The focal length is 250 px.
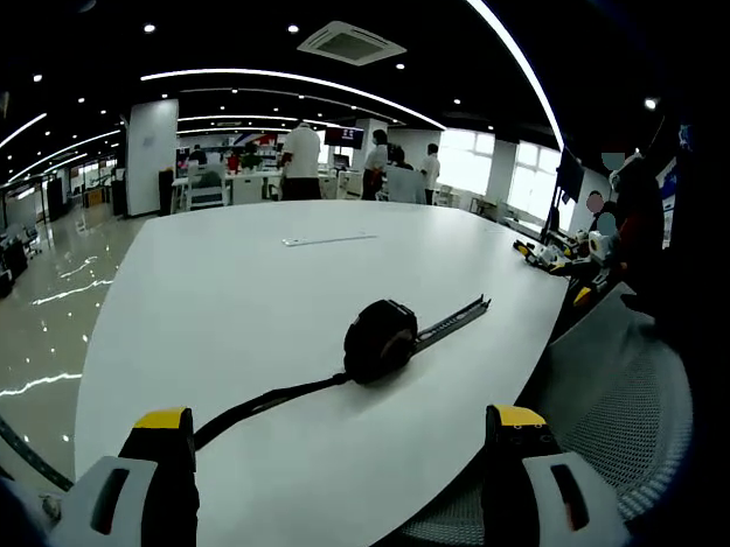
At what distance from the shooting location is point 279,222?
796mm

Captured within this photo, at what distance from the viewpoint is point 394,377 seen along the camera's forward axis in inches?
10.92

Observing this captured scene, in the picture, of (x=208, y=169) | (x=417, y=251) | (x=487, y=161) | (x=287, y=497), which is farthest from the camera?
(x=487, y=161)

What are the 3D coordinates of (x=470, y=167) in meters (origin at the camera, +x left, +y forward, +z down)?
(-2.704, 5.538, -2.748)

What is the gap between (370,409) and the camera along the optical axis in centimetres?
23.1

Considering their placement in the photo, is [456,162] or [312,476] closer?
[312,476]

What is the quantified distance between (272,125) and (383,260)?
712.5 centimetres

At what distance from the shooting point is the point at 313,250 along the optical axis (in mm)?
598

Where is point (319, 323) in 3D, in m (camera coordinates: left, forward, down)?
(0.066, 0.349, 0.073)

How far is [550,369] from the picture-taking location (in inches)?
12.36

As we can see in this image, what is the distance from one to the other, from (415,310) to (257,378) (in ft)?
0.897

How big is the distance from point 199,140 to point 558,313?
7749 mm

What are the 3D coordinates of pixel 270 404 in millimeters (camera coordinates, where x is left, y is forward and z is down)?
(97, 217, 134)

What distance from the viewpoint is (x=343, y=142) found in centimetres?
564.7

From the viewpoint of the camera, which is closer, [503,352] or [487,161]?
[503,352]

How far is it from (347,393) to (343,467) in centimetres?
8.8

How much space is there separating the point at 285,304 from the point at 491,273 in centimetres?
54.6

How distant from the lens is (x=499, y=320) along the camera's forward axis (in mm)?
422

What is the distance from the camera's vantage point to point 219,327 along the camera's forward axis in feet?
0.998

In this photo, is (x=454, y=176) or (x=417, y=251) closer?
(x=417, y=251)

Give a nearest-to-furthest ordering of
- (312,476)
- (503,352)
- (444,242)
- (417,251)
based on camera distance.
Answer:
1. (312,476)
2. (503,352)
3. (417,251)
4. (444,242)

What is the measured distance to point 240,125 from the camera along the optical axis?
17.856 ft
